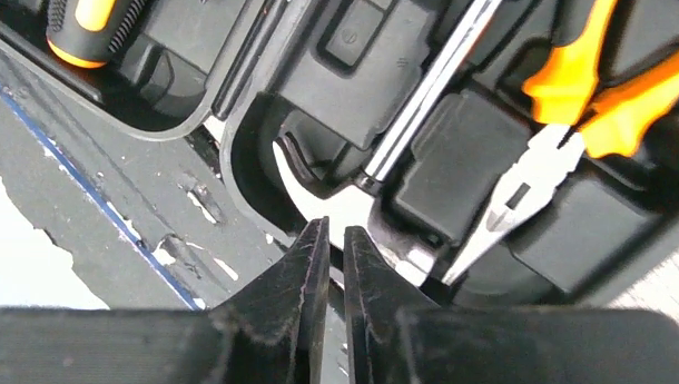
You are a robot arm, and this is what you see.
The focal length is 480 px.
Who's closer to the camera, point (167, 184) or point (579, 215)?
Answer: point (579, 215)
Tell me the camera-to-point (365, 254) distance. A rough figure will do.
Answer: 4 inches
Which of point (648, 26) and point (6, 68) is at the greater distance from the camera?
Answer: point (6, 68)
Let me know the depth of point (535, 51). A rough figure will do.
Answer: 6 inches
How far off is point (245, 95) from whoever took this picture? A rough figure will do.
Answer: 7 inches
